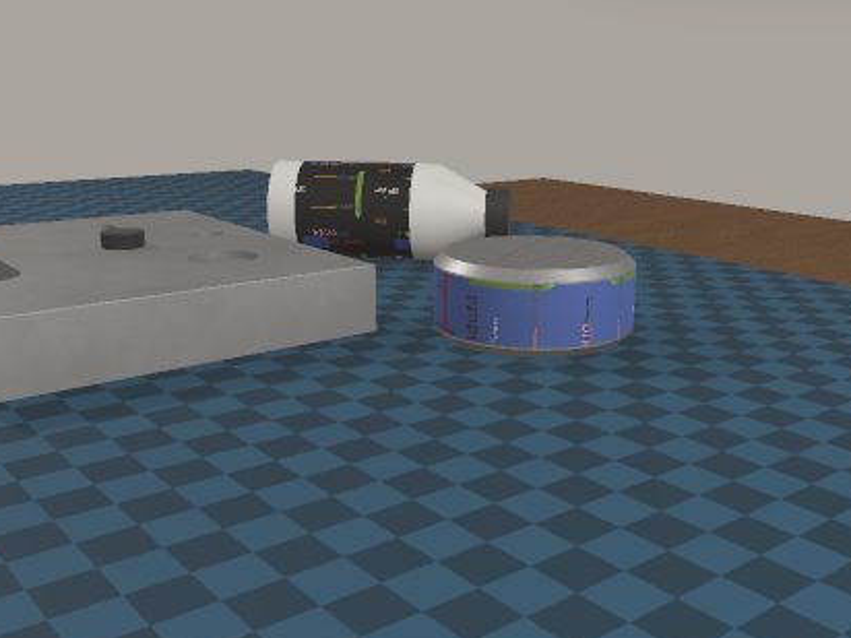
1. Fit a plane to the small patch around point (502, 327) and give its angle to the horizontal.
90 degrees
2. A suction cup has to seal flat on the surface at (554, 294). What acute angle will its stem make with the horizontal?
1 degree
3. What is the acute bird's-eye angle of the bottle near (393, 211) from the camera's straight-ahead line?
82 degrees
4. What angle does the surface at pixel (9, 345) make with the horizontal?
90 degrees
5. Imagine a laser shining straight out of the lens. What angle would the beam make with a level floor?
15 degrees
